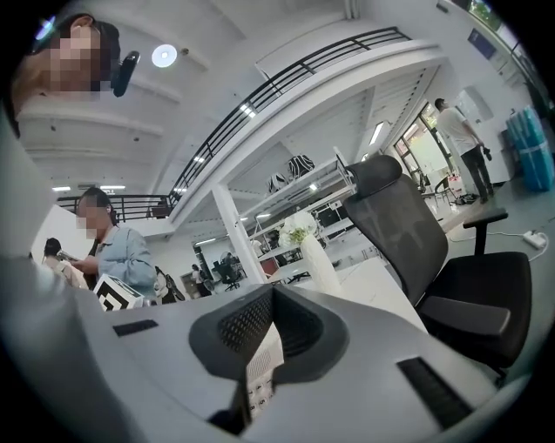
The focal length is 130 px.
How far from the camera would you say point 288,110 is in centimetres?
157.5

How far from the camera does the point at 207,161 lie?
2806 mm

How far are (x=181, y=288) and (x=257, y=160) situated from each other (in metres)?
4.86

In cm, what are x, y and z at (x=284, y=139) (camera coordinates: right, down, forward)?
(12.8, -148.3, 214.5)

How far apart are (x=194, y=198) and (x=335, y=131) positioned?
3651mm

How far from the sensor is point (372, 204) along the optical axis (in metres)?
0.49

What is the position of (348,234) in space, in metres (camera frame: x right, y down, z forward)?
(1.335, 0.248, 2.281)

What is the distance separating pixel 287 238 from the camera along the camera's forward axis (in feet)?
1.19

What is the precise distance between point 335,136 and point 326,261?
139.44 inches

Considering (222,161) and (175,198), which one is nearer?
(222,161)

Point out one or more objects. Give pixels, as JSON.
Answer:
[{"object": "keypad", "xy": [258, 375]}]

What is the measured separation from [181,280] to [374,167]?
18.469ft

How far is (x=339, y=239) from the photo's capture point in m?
2.36

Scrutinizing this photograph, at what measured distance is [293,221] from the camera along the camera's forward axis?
0.37 m

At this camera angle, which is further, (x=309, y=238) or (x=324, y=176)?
(x=324, y=176)

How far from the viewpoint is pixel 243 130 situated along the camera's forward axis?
1.84 metres

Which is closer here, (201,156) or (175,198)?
(201,156)

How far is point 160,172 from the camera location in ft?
13.42
